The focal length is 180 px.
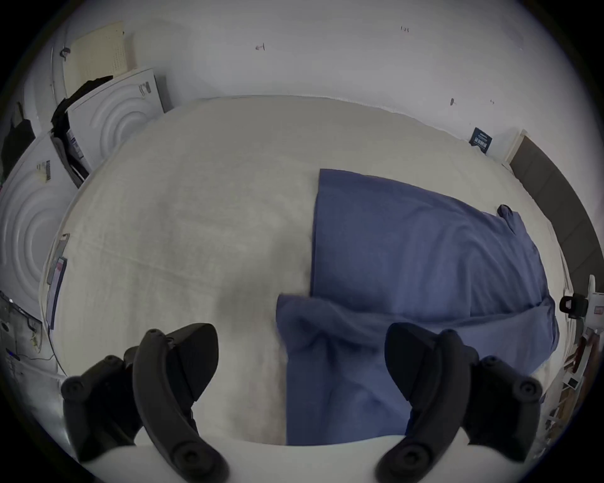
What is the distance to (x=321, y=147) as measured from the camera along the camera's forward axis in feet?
0.844

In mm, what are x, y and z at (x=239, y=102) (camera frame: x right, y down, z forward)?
(-169, -377, 366)

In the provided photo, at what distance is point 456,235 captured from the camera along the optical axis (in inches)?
7.82

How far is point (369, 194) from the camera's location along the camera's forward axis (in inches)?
8.36

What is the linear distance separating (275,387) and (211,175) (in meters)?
0.248

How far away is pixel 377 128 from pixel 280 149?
262 millimetres

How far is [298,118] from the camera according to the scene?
0.312 metres

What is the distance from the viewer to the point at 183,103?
0.389 metres

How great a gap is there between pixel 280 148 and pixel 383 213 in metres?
0.174

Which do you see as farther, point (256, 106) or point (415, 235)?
point (256, 106)

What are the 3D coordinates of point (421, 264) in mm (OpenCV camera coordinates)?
(133, 25, 172)

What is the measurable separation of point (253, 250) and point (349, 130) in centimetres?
30.3

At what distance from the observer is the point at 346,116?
350mm

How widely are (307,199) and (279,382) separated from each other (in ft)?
0.600

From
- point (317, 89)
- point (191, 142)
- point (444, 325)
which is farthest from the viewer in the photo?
point (317, 89)

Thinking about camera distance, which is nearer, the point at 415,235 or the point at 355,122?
the point at 415,235

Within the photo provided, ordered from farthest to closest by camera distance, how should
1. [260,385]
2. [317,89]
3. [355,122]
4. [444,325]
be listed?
[317,89] → [355,122] → [444,325] → [260,385]

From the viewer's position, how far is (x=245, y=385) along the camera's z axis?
109 mm

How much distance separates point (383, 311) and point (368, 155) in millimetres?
241

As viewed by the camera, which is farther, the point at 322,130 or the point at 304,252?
the point at 322,130

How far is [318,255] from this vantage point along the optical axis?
166 mm

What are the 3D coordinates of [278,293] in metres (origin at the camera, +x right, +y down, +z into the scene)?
(-0.020, 0.044, 0.147)

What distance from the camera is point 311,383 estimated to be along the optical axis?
0.114 m
